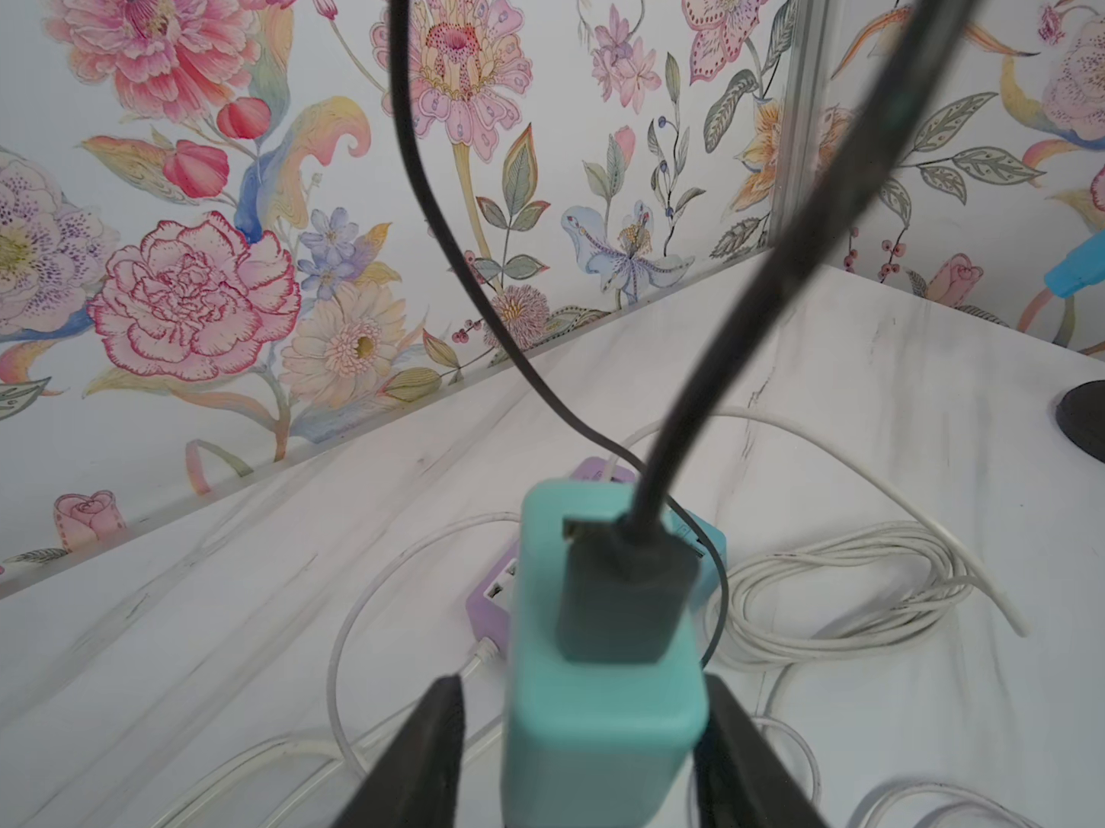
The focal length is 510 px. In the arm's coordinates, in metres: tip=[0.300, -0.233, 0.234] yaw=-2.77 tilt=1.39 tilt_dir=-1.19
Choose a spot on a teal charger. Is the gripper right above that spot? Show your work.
Teal charger: pixel (601, 761)
Where the gripper would land: (579, 706)
Error right in the image ≈ 0.004 m
Error up in the image ≈ -0.014 m
Image right, in the arm's axes = (cos(yaw), sin(yaw)) = (cos(-2.77), sin(-2.77)) = (-0.932, -0.363)
Image up, in the arm's axes = (-sin(yaw), cos(yaw)) = (0.363, -0.932)
Move = error right * image right + error up * image up = 0.004 * (-0.932, -0.363) + (-0.014) * (0.363, -0.932) = (-0.009, 0.012) m
Target = tip + move = (0.300, -0.233) + (-0.009, 0.012) = (0.291, -0.221) m
Length of the move = sqrt((-0.009)^2 + 0.012^2) = 0.015 m
Lined up (within 0.02 m)? 0.015 < 0.02, so yes
